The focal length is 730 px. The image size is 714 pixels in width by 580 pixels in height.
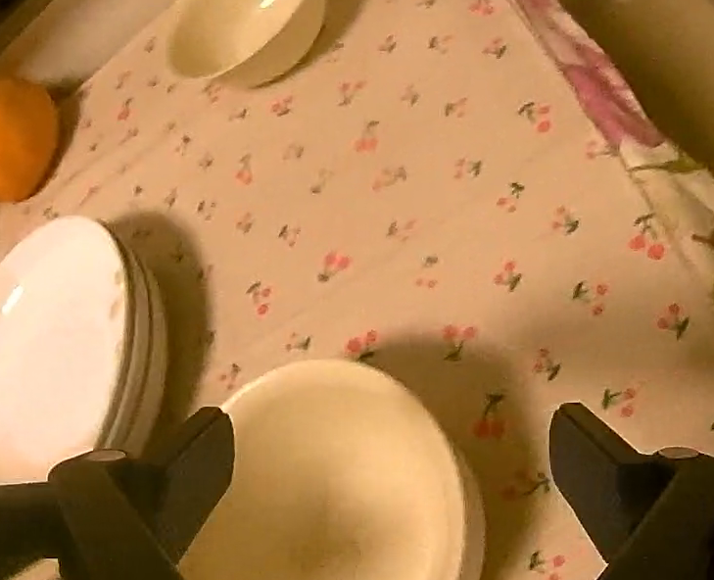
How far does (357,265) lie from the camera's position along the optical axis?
324mm

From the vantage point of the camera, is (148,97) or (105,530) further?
(148,97)

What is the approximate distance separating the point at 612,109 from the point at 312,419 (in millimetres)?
174

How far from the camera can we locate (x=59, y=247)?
39.9cm

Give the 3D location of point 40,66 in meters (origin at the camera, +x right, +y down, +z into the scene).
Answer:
(-0.259, -0.178, 0.536)

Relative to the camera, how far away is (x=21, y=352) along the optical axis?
42.6cm

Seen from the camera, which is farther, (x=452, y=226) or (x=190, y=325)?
(x=190, y=325)

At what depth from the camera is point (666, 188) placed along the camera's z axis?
0.259 meters

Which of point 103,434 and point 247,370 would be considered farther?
point 247,370

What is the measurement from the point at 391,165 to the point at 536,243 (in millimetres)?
88

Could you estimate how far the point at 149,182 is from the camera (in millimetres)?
434

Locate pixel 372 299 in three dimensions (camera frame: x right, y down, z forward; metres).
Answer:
(0.007, 0.004, 0.313)

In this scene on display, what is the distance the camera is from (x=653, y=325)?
241 millimetres

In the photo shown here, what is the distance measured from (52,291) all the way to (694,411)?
35.9 centimetres

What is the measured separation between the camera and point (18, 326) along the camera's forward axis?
1.392ft

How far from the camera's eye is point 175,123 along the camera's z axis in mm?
440

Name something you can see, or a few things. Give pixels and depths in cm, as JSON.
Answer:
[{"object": "plates", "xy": [47, 343], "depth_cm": 41.8}]

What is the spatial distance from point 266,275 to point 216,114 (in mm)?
126
